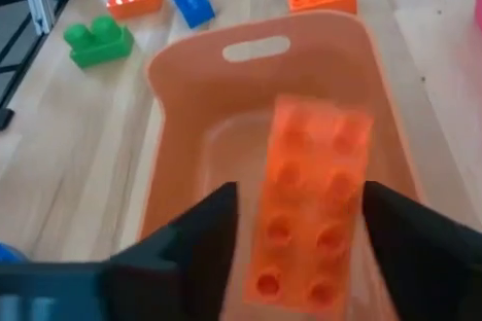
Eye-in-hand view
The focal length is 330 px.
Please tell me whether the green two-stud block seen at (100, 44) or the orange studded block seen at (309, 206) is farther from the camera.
the green two-stud block
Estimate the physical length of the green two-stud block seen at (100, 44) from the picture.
6.3cm
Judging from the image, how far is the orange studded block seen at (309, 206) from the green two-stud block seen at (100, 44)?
34.0cm
